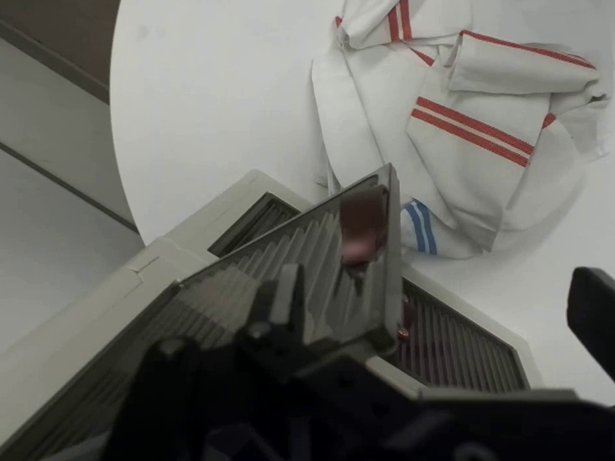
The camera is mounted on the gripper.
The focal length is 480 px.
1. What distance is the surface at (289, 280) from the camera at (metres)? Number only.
0.145
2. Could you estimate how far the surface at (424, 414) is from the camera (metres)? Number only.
0.084
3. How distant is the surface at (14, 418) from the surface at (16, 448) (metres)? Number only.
0.016
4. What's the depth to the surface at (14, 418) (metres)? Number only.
0.243
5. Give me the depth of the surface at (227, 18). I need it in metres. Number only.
0.621
